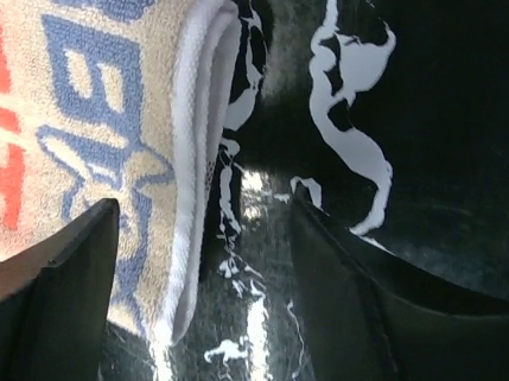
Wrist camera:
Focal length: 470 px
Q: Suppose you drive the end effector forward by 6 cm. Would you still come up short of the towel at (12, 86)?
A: Nope.
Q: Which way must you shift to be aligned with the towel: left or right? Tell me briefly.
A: Left for the towel.
